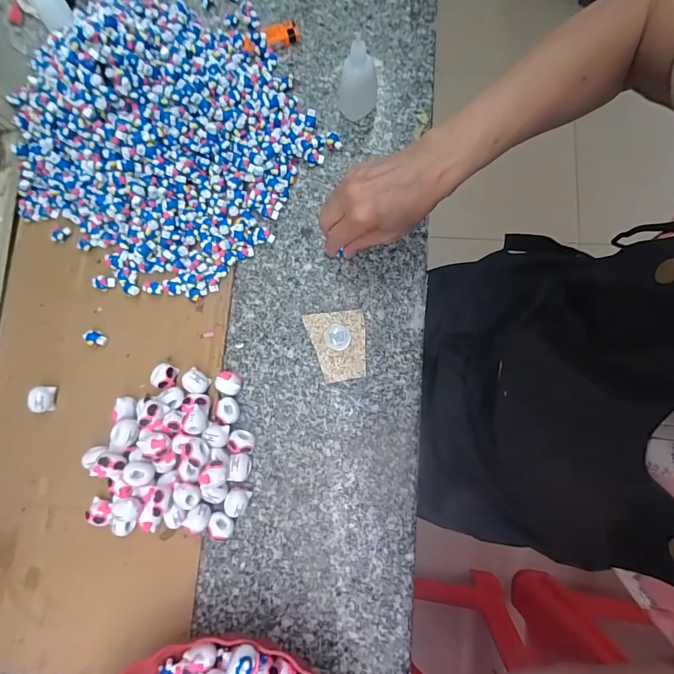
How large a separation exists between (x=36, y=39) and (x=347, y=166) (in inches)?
17.97

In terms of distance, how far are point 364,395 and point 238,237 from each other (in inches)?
8.38

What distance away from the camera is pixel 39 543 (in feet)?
1.217

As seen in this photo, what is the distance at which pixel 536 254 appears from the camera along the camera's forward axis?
19.53 inches

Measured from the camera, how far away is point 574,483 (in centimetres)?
25.8

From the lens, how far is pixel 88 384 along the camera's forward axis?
0.393m

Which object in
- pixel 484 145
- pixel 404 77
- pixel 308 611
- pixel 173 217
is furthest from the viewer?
pixel 404 77

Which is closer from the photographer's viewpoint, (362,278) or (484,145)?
(484,145)

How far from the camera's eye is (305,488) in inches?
14.68

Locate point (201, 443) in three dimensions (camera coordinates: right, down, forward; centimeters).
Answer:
(-12.6, 9.9, 35.2)

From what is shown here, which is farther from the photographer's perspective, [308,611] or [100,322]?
[100,322]

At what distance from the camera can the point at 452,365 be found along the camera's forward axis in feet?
1.602

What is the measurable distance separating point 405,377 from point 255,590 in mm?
250

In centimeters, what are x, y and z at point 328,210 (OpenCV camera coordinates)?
(-0.8, -11.6, 34.5)

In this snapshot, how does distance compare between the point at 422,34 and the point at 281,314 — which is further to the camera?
the point at 422,34

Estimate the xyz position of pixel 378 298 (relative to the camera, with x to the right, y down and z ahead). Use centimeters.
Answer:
(4.4, -4.1, 40.1)

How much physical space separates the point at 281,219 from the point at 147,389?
0.757 ft

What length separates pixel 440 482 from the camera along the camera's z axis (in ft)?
1.488

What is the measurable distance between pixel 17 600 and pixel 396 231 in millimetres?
502

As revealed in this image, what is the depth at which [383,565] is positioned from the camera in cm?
35.8

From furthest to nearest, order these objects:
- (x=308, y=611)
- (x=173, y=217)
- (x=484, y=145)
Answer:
(x=173, y=217), (x=308, y=611), (x=484, y=145)

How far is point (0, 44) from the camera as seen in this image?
16.14 inches

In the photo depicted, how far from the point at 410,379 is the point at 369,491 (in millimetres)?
117
